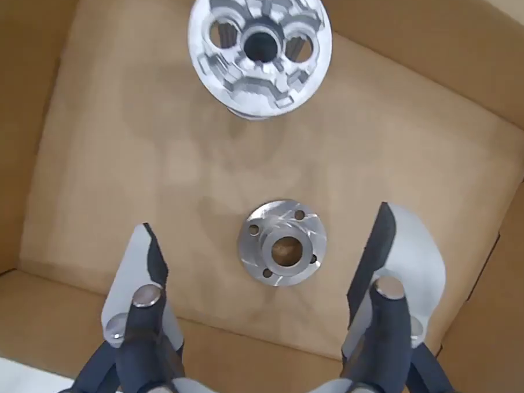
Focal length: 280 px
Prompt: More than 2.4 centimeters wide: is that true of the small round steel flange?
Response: yes

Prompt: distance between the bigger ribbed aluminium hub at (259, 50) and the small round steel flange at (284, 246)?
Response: It's about 11.7 centimeters.

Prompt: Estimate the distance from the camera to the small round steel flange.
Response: Roughly 18.5 centimeters.

